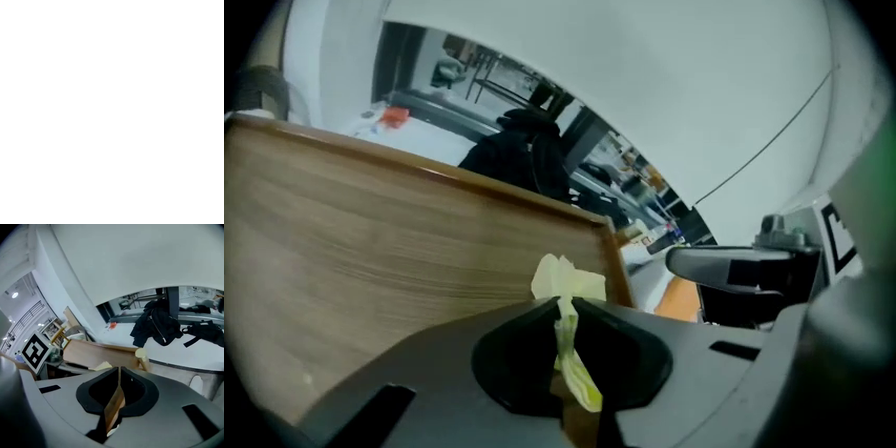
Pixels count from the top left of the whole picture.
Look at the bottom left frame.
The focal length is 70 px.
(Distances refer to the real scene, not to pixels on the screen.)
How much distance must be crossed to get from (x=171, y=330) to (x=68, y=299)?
3.798ft

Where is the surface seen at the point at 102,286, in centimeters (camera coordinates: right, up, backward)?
(-10.1, 48.2, -55.8)

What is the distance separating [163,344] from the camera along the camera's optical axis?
16.03 inches

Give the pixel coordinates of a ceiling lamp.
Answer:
[14, 294]

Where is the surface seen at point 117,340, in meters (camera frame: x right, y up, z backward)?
(0.056, -0.046, -0.733)

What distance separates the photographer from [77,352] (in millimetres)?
375

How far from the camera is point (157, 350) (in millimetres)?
420

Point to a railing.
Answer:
(31, 317)

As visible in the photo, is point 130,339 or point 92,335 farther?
point 92,335

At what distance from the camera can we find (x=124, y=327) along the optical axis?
2.646 ft

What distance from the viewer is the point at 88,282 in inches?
24.12

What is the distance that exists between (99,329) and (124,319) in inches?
16.27

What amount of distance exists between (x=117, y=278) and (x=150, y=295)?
117.1 centimetres

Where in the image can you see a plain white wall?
(129, 263)

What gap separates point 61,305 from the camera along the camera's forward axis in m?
1.10

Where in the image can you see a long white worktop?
(182, 352)

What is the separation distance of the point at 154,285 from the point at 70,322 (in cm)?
167.0

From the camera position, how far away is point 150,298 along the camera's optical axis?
1.06 m

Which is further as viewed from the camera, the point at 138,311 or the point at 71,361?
the point at 138,311

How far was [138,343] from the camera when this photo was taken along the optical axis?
0.54 meters

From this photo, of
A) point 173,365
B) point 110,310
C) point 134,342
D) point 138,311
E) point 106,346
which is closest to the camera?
point 106,346
